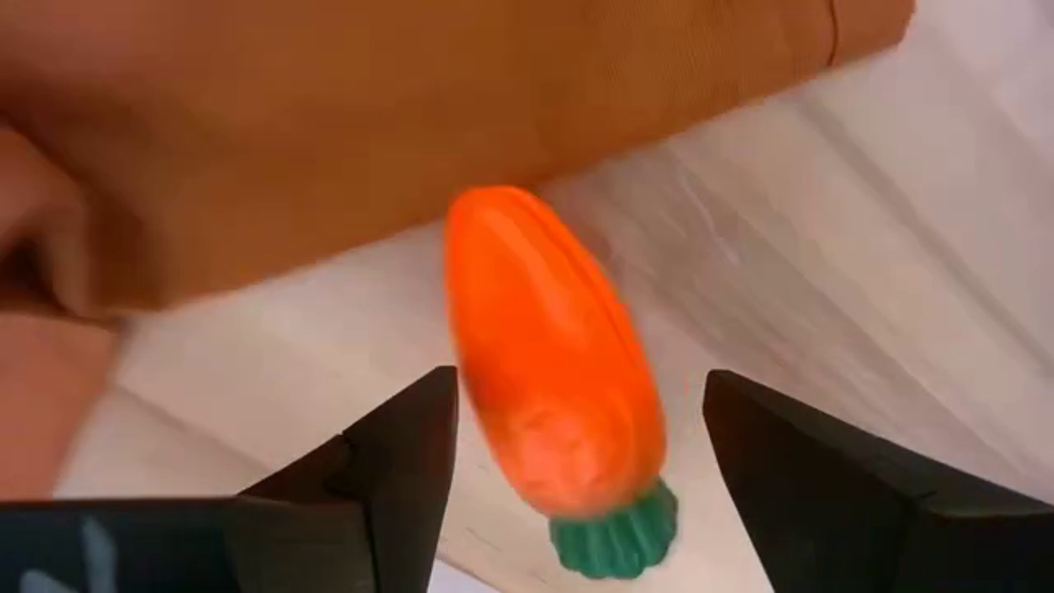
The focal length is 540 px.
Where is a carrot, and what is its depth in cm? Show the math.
Location: (554, 364)
Edge pixels: (476, 411), (641, 350)
Size in the image = √((641 − 476)² + (411 − 350)²) = 176 px
Actual size ≈ 3.4 cm
Distance = focal length × actual size ÷ size in the image = 540 × 3.4 ÷ 176 = 10.4 cm
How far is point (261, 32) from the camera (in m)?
0.101
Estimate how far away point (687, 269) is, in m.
0.125
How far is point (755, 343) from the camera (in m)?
0.134
